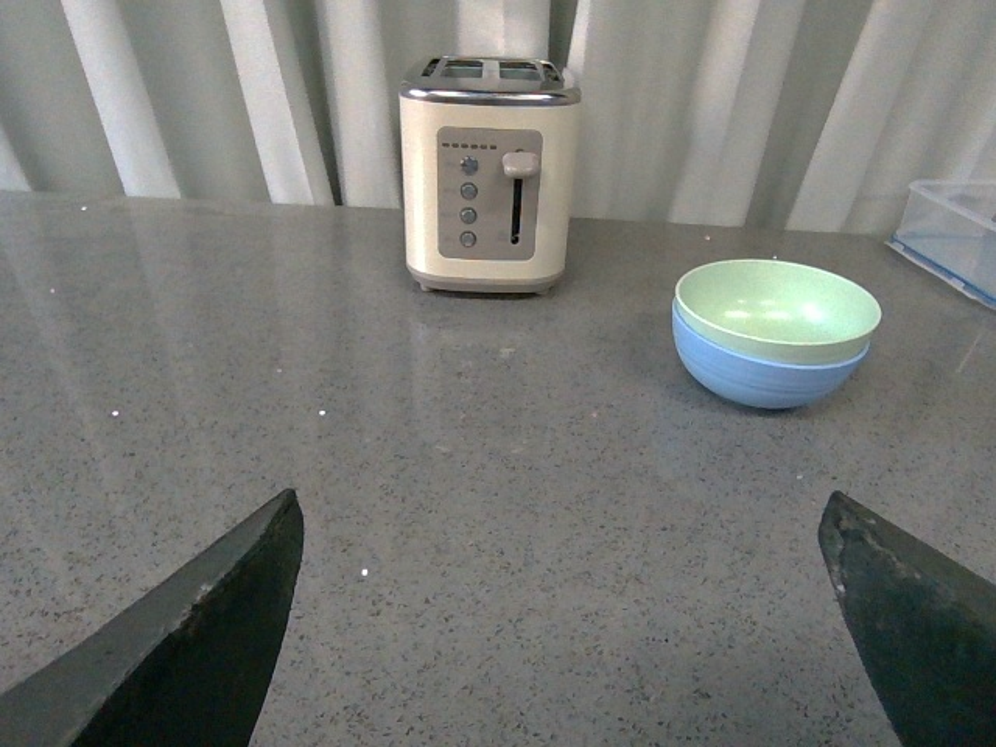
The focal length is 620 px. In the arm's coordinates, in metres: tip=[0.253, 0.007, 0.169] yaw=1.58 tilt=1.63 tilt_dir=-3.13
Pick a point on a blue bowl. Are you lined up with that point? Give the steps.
Blue bowl: at (755, 382)
Going straight down, the gripper lands: below the image
Error right in the image ≈ 0.168 m
Error up in the image ≈ 0.287 m
Image right, in the arm's axes = (cos(yaw), sin(yaw)) = (cos(1.58), sin(1.58)) = (-0.009, 1.000)
Image up, in the arm's axes = (-sin(yaw), cos(yaw)) = (-1.000, -0.009)
Move = error right × image right + error up × image up = 0.168 × (-0.009, 1.000) + 0.287 × (-1.000, -0.009) = (-0.289, 0.165) m
New position = tip + move = (0.253, 0.007) + (-0.289, 0.165) = (-0.036, 0.172) m
Distance to move = √((-0.289)² + 0.165²) = 0.333 m
Lined up (within 0.02 m)? 0.333 ≥ 0.02, so no
